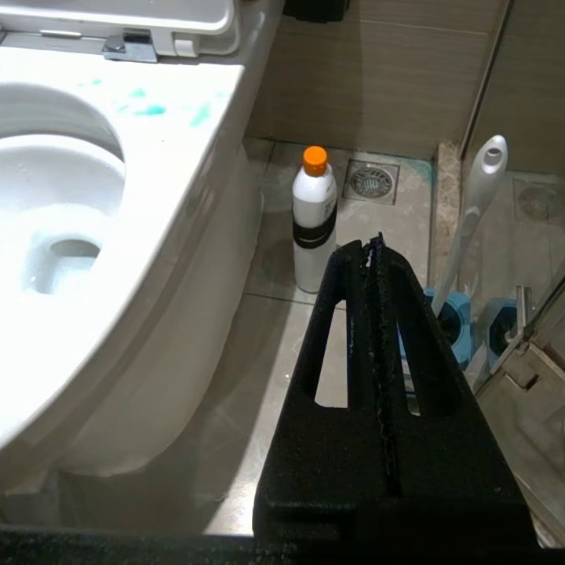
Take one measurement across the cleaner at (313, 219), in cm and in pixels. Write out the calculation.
Physical size ≈ 6.1 cm
Endpoints: (293, 219), (336, 219)
Size in the image = 336 - 293 = 43 px
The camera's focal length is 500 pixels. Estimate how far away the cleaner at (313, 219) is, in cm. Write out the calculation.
Depth = focal length · physical size / size in the image = 500 · 6.1 / 43 = 70.9 cm
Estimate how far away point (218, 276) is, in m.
0.680
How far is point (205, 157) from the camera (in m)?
0.451
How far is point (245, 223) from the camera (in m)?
0.762
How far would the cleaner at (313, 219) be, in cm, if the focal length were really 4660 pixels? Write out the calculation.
Depth = focal length · physical size / size in the image = 4660 · 6.1 / 43 = 661.1 cm
